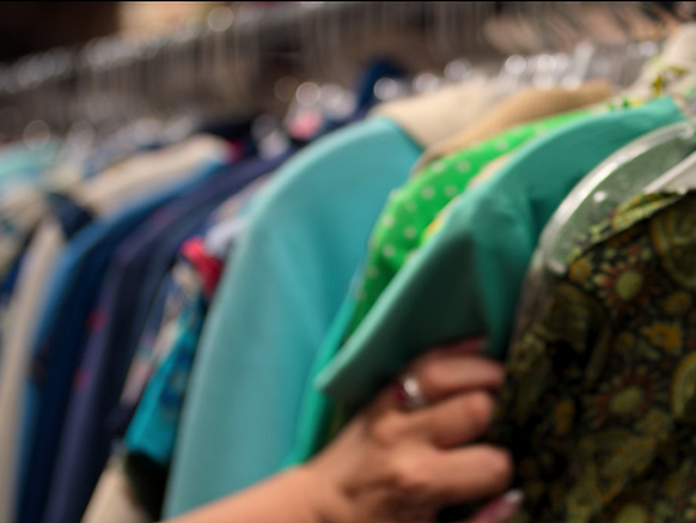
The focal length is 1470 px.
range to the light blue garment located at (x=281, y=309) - 1.095 m
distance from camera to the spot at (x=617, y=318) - 0.910 m
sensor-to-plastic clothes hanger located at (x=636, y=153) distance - 0.906 m
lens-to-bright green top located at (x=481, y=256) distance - 0.899 m
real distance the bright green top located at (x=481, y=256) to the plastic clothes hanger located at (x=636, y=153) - 0.115 m
